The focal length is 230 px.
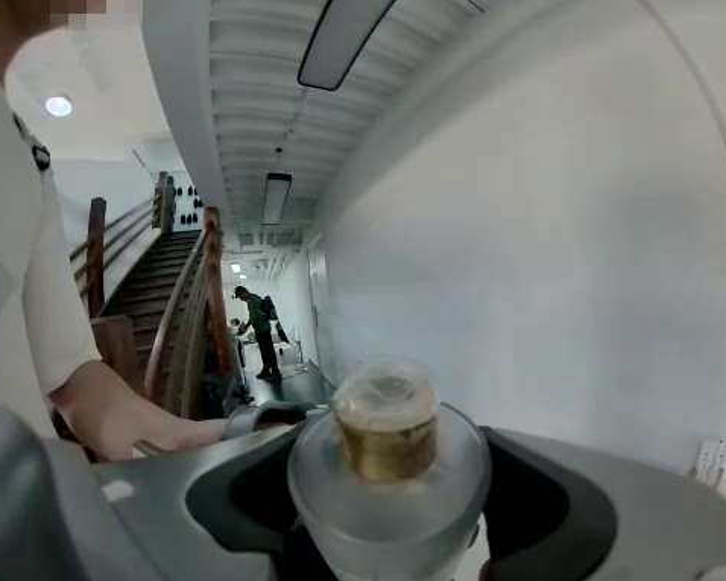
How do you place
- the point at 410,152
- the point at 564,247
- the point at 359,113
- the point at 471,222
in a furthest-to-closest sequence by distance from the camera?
the point at 359,113
the point at 410,152
the point at 471,222
the point at 564,247

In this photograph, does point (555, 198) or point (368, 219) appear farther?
point (368, 219)

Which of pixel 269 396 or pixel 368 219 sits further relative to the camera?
pixel 269 396

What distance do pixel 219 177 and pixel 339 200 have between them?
1173mm

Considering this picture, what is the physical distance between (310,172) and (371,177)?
1034 mm

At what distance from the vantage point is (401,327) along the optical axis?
1.436 m

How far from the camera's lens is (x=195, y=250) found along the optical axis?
1.645 meters

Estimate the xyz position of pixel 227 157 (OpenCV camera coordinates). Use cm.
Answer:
(-125.0, -121.3, 184.9)

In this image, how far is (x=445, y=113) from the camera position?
0.938 meters

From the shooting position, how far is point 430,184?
1096mm

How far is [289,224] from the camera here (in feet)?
11.324

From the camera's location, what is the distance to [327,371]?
3.312 m

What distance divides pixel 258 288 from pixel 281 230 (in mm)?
1586

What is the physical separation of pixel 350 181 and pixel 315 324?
2.356m

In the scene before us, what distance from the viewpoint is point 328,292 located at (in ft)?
9.385

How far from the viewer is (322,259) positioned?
2991mm

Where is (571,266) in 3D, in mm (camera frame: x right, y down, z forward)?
(626, -87, 532)

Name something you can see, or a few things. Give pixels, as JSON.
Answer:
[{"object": "brown-gold cap", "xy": [386, 423]}]
